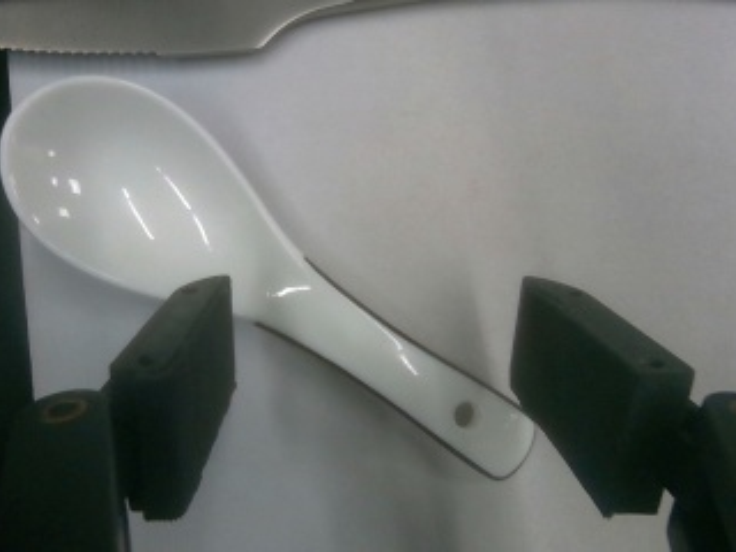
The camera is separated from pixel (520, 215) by 129 mm.
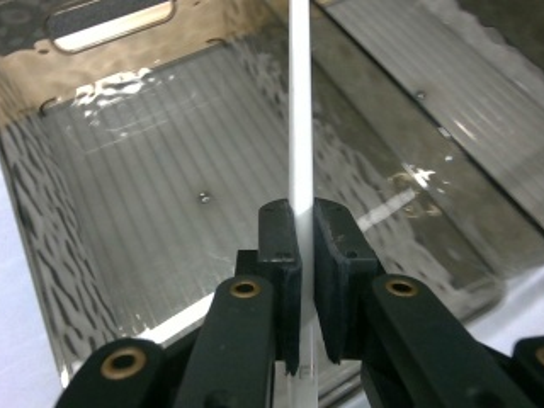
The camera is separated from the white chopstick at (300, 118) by 112 mm.
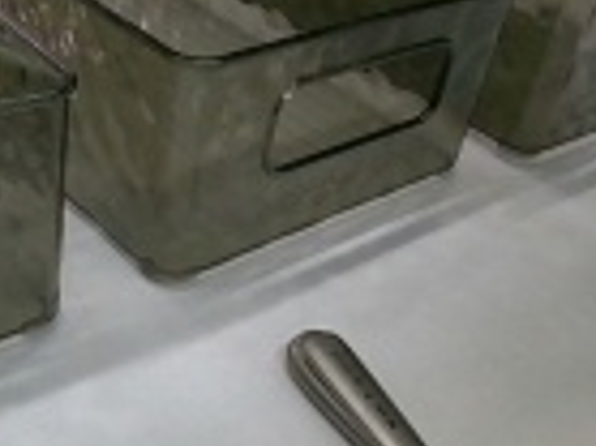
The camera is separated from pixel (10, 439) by 227 mm.
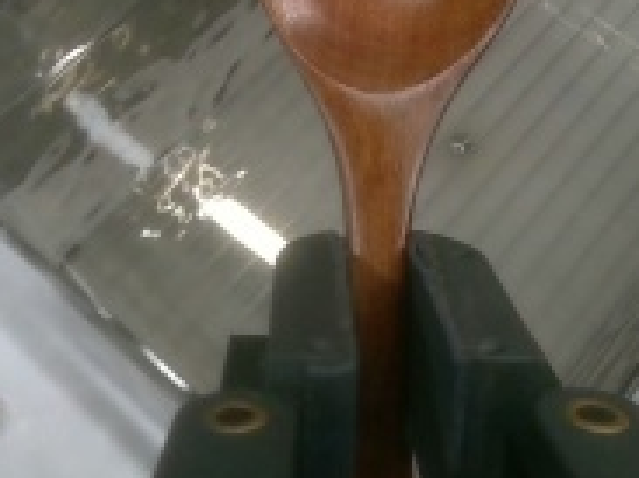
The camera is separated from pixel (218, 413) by 70 mm.
